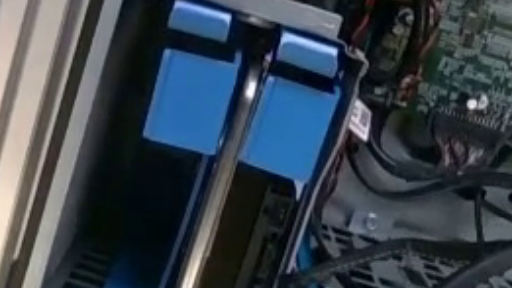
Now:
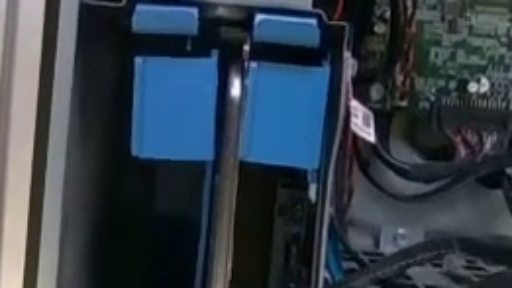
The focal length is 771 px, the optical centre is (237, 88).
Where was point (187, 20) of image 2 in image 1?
[219, 28]
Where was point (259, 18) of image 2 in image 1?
[286, 38]
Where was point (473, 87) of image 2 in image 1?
[472, 103]
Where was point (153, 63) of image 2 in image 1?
[181, 58]
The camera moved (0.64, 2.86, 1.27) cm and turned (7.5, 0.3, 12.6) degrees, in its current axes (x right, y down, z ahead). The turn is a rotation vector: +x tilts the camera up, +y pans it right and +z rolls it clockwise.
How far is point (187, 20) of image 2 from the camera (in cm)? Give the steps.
Match in image 1: (219, 28)
Lens distortion: small
With the camera's turn undone = (219, 28) rotated by (-7.5, -0.3, -12.6) degrees = (213, 134)
Shift in y = 134 - 20 = 114 px
Pixels from centre = 134 - 88 = 46 px
Depth = (focal length * move down - pixels from centre * move ahead) / shift = (771 * 2.86 - 46 * 1.27) / 114 = (2205.06 - 58.42) / 114 = 2146.64 / 114 = 18.8 cm
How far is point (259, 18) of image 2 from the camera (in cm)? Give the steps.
Match in image 1: (286, 38)
Lens distortion: small
With the camera's turn undone = (286, 38) rotated by (-7.5, -0.3, -12.6) degrees = (281, 129)
Shift in y = 129 - 18 = 111 px
Pixels from centre = 129 - 88 = 41 px
Depth = (focal length * move down - pixels from centre * move ahead) / shift = (771 * 2.86 - 41 * 1.27) / 111 = (2205.06 - 52.07) / 111 = 2152.99 / 111 = 19.4 cm
